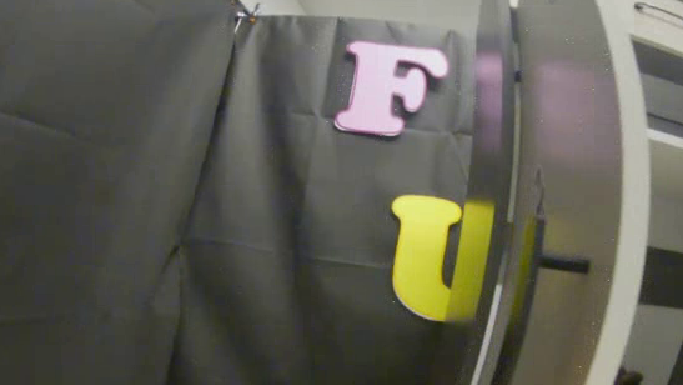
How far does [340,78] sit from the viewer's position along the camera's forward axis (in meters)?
1.115

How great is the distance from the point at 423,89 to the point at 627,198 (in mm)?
986

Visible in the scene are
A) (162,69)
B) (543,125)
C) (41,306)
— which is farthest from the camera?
(162,69)

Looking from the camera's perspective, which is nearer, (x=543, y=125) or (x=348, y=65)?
(x=543, y=125)

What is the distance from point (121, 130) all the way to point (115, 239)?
0.263m

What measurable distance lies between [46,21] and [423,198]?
36.62 inches

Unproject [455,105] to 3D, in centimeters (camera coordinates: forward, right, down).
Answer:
(106.6, 31.9, -28.0)

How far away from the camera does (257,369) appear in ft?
3.051

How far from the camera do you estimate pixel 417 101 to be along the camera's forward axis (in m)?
1.087

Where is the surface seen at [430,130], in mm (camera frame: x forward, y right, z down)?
(1053, 241, -193)

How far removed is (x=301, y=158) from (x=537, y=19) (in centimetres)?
75.4

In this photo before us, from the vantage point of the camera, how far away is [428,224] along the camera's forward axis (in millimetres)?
959

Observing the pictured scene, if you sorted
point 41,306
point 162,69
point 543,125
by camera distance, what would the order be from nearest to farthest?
point 543,125
point 41,306
point 162,69

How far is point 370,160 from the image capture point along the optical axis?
1034 millimetres

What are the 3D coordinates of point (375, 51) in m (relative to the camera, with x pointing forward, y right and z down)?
(1.139, 0.109, -0.483)

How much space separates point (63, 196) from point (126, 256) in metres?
0.241

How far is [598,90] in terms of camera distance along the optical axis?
0.680 ft

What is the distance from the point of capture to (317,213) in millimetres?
1004

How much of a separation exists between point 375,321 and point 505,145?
64.2 centimetres

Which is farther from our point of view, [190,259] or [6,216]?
[190,259]

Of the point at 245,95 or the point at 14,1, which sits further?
the point at 245,95

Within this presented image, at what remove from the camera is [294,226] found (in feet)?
3.274

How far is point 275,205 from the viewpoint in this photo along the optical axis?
1.012 meters
